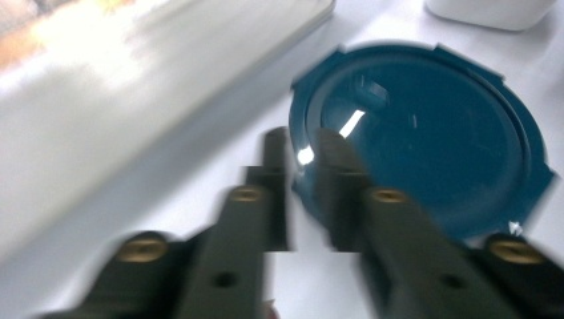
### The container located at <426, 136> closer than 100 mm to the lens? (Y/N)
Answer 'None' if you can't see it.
N

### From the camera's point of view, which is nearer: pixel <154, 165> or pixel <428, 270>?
Closer: pixel <428, 270>

